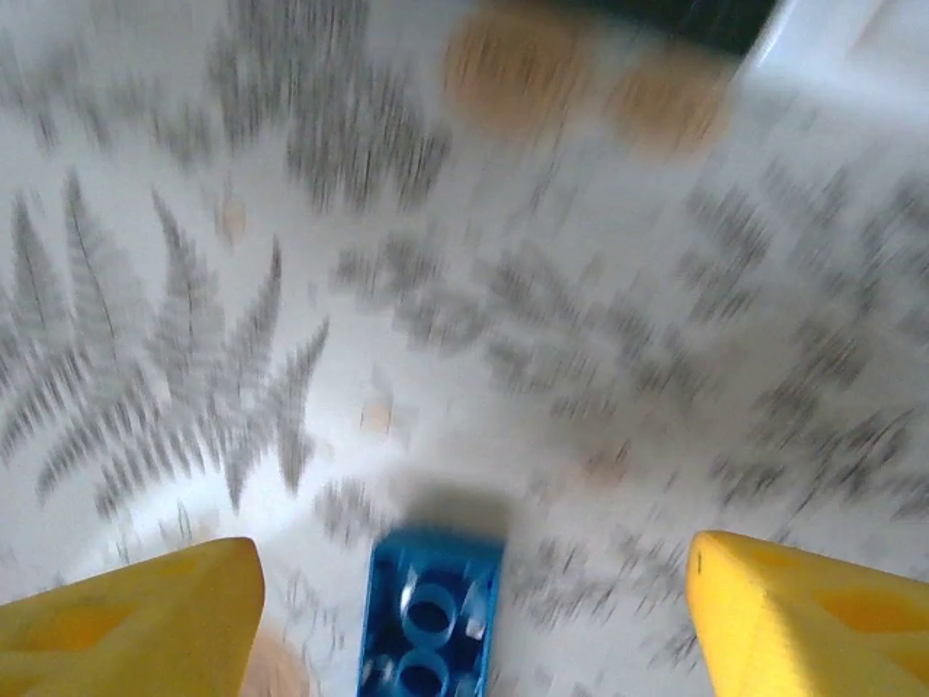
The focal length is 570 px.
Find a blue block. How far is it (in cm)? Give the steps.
Position in the image: (433, 581)
Opposite edges: (365, 609), (492, 623)
Size in pixels = sqrt((492 - 365)^2 + (623 - 609)^2) = 128 px
Physical size ≈ 3.1 cm
Depth = focal length * physical size / size in pixels = 570 * 3.1 / 128 = 13.8 cm
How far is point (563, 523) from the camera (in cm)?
15.3
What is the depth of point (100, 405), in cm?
17.4
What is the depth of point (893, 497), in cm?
14.0
